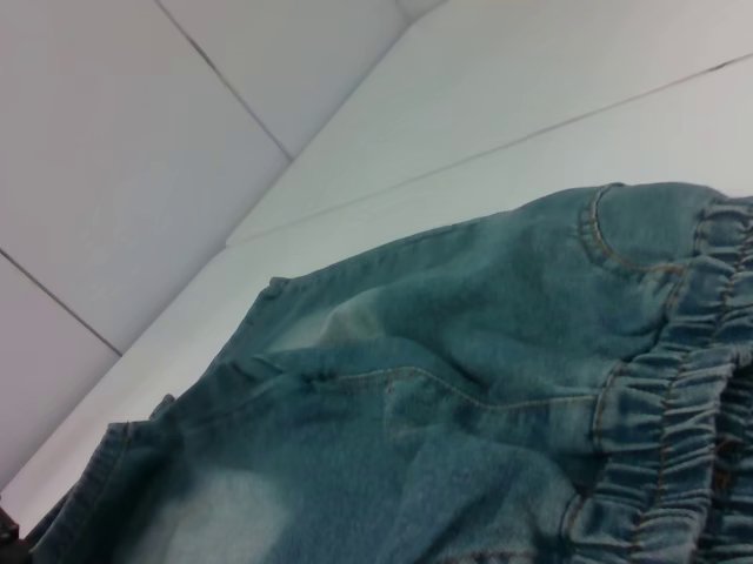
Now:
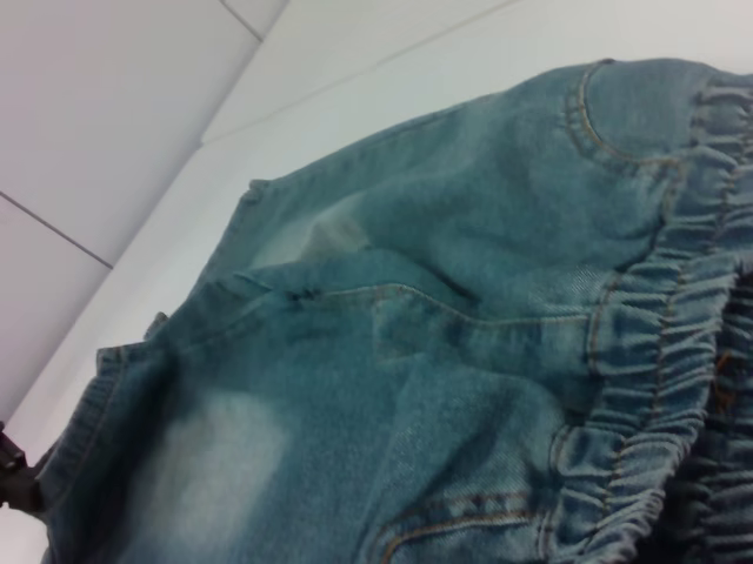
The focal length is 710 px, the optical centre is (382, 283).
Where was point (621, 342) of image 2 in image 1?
[626, 421]
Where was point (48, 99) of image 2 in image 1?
[89, 190]
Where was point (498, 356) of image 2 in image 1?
[505, 437]
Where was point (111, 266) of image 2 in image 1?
[121, 353]
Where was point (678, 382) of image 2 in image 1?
[682, 461]
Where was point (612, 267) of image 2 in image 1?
[618, 357]
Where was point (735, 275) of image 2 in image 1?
[733, 365]
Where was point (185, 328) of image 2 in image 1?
[193, 409]
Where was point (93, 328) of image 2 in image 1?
[95, 411]
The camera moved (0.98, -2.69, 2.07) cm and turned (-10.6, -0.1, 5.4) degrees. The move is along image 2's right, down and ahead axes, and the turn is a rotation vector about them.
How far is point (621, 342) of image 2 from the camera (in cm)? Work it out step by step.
In image 1: (626, 421)
Lens distortion: small
With the camera's turn undone = (626, 421) rotated by (10.6, 0.1, -5.4) degrees = (629, 265)
Disparity in y = 265 - 342 = -77 px
Pixels from centre = 265 - 283 = -18 px
Depth = (focal length * move down - pixels from centre * move ahead) / disparity = (710 * (-2.69) - (-18) * 2.07) / (-77) = (-1909.9 - (-37.26)) / (-77) = -1872.64 / (-77) = 24.3 cm
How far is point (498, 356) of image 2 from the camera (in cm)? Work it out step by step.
In image 1: (505, 437)
Lens distortion: small
With the camera's turn undone = (505, 437) rotated by (10.6, 0.1, -5.4) degrees = (511, 292)
Disparity in y = 292 - 356 = -64 px
Pixels from centre = 292 - 283 = 9 px
Depth = (focal length * move down - pixels from centre * move ahead) / disparity = (710 * (-2.69) - 9 * 2.07) / (-64) = (-1909.9 - 18.63) / (-64) = -1928.53 / (-64) = 30.1 cm
